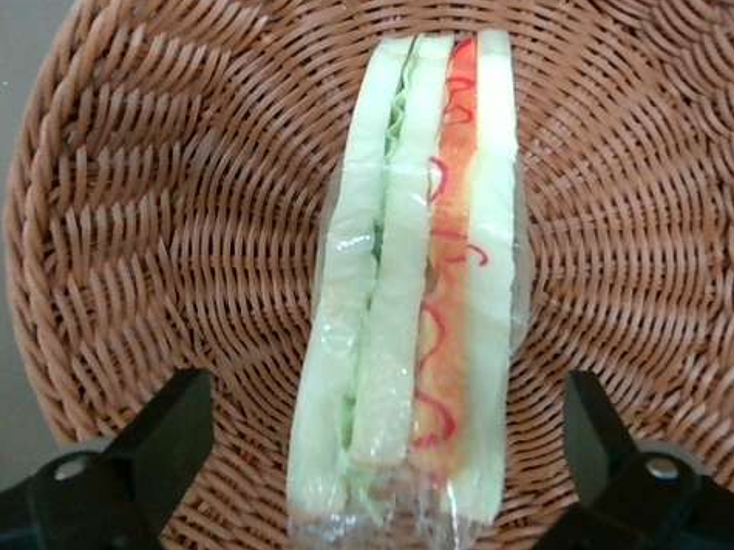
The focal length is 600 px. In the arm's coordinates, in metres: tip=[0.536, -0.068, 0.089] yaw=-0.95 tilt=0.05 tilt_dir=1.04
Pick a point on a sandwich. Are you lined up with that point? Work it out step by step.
Sandwich: at (410, 306)
Where the gripper would land: (392, 380)
Error right in the picture ≈ 0.007 m
Error up in the picture ≈ 0.027 m
Picture right, in the arm's axes = (cos(yaw), sin(yaw)) = (cos(-0.95), sin(-0.95)) = (0.582, -0.813)
Picture up, in the arm's axes = (-sin(yaw), cos(yaw)) = (0.813, 0.582)
Move = error right × picture right + error up × picture up = 0.007 × (0.582, -0.813) + 0.027 × (0.813, 0.582) = (0.026, 0.010) m
New position = tip + move = (0.536, -0.068) + (0.026, 0.010) = (0.562, -0.058) m
Distance to move = √(0.026² + 0.010²) = 0.028 m
Lined up (within 0.02 m)? 0.028 ≥ 0.02, so no
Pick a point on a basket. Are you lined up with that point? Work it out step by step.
Basket: at (711, 166)
Where the gripper would land: (392, 380)
Error right in the picture ≈ 0.118 m
Error up in the picture ≈ 0.051 m
Picture right, in the arm's axes = (cos(yaw), sin(yaw)) = (cos(-0.95), sin(-0.95)) = (0.582, -0.813)
Picture up, in the arm's axes = (-sin(yaw), cos(yaw)) = (0.813, 0.582)
Move = error right × picture right + error up × picture up = 0.118 × (0.582, -0.813) + 0.051 × (0.813, 0.582) = (0.110, -0.066) m
New position = tip + move = (0.536, -0.068) + (0.110, -0.066) = (0.646, -0.134) m
Distance to move = √(0.110² + (-0.066)²) = 0.128 m
Lined up (within 0.02 m)? 0.128 ≥ 0.02, so no
